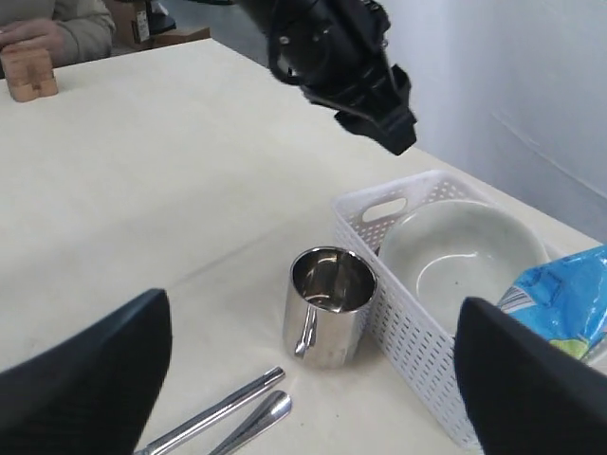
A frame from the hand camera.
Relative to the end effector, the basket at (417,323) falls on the right.
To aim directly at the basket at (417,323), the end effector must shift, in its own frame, down.
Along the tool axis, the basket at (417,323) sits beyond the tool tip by 18.2 cm.
